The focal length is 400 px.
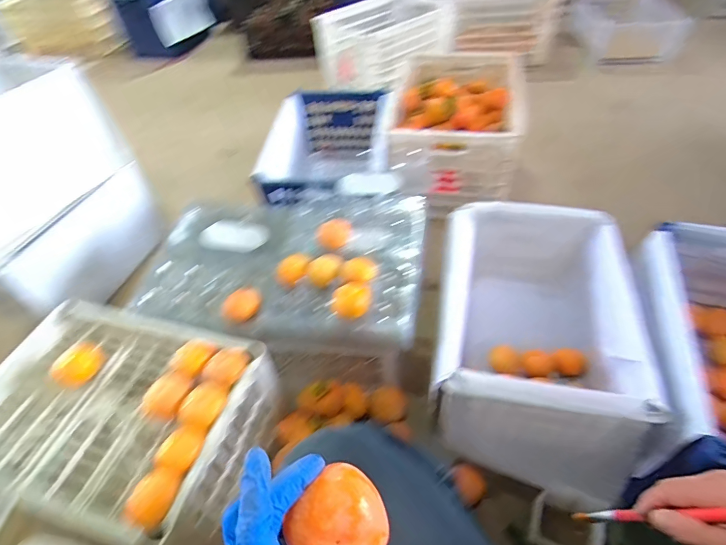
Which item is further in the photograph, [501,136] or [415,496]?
[501,136]

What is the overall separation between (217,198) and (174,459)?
118.0cm

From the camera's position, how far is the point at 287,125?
114.6cm

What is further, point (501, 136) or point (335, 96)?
point (335, 96)

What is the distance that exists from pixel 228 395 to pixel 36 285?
599 millimetres

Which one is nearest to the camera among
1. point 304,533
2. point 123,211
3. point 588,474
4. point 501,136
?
point 304,533

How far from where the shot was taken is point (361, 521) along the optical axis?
0.806ft

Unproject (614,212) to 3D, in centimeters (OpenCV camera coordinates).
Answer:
(111.6, -26.7, 178.0)

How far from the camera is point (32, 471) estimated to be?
0.577m

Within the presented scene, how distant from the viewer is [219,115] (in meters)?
1.515

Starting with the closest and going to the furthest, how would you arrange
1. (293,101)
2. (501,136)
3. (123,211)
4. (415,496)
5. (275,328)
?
1. (415,496)
2. (275,328)
3. (501,136)
4. (123,211)
5. (293,101)

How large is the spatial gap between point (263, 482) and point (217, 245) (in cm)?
68.4

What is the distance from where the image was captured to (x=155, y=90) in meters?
1.446

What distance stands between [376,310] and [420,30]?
1.402m

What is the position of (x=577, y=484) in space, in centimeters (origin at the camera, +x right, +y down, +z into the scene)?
(30.7, 30.3, 57.4)

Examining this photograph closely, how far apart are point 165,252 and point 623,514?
0.834 m

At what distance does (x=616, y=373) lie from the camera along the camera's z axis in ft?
2.102

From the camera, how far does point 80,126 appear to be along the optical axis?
93.2 cm

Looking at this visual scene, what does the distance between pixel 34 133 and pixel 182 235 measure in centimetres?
39.1

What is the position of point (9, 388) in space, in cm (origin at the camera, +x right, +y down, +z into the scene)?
(-57.7, 18.9, 65.7)

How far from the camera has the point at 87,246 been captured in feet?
3.201

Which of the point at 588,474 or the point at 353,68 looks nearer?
the point at 588,474

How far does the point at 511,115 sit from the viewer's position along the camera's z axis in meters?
1.264
